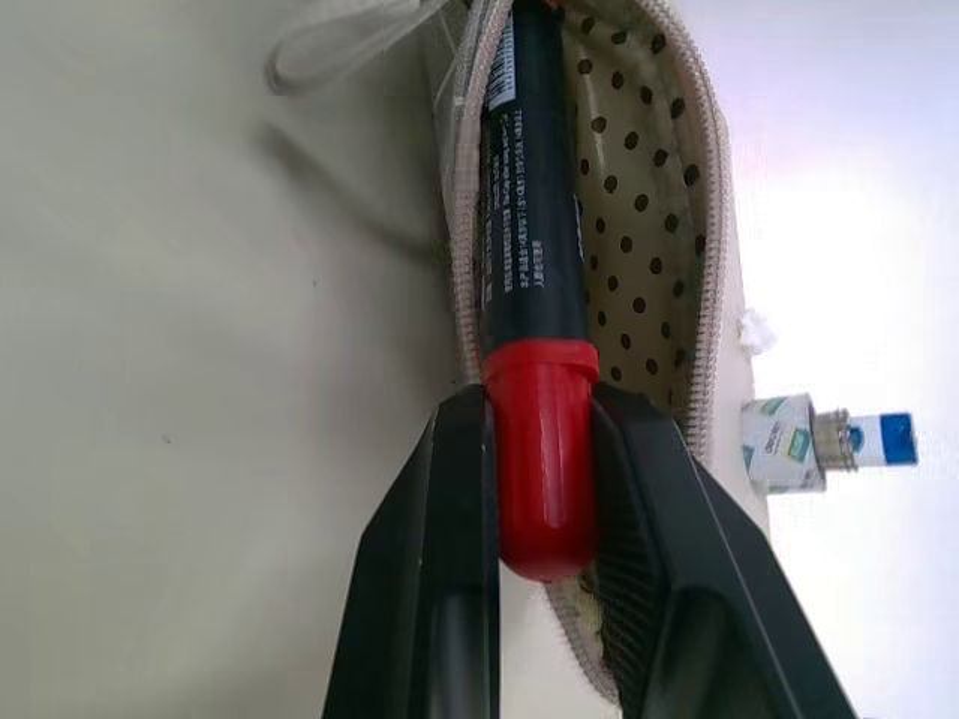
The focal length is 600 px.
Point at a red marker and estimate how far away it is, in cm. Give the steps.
Position in the image: (535, 226)
Edge pixels: (483, 292), (585, 289)
Span in the image = sqrt((585 - 483)^2 + (292 - 289)^2) = 102 px
Actual span ≈ 1.8 cm
Distance = focal length * actual span / span in the image = 600 * 1.8 / 102 = 10.6 cm
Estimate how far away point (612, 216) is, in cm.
13.2
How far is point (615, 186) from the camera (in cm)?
13.1
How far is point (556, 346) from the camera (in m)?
0.09
